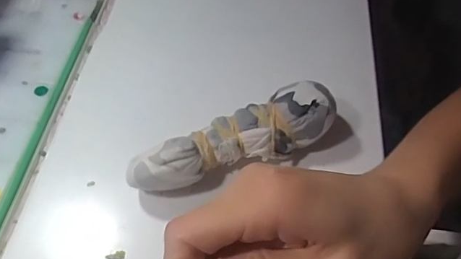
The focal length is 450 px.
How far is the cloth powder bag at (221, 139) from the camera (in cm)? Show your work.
Opposite edges: (131, 186), (332, 95)
Actual span: about 15.6 cm
Span in the image = sqrt((332 - 131)^2 + (186 - 95)^2) = 221 px
Distance = focal length * actual span / span in the image = 450 * 15.6 / 221 = 31.8 cm
